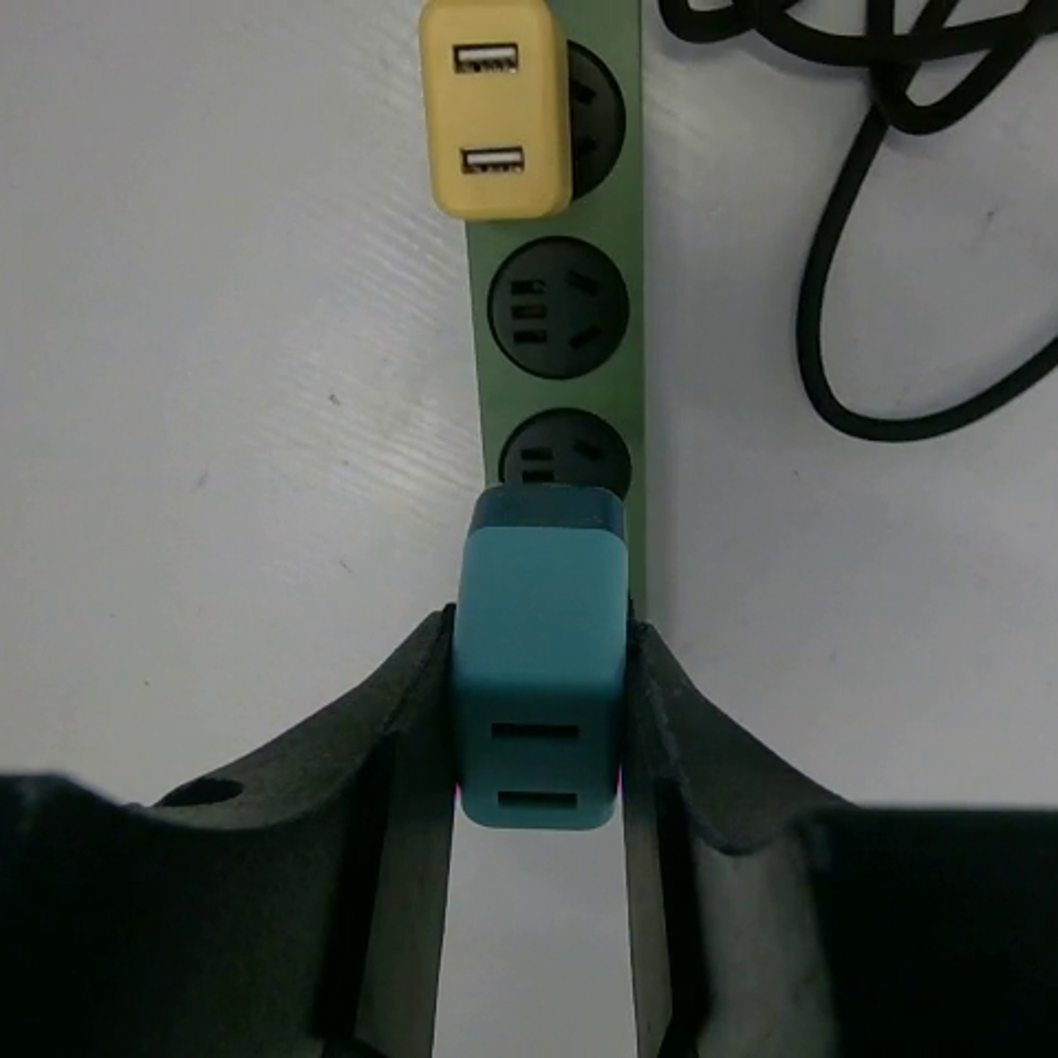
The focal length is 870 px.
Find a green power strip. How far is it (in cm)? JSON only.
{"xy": [549, 318], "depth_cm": 22.7}
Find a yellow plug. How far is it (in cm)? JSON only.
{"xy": [490, 54], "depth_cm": 16.3}
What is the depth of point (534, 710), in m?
0.126
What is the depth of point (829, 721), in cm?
30.8
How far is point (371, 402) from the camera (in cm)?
26.6
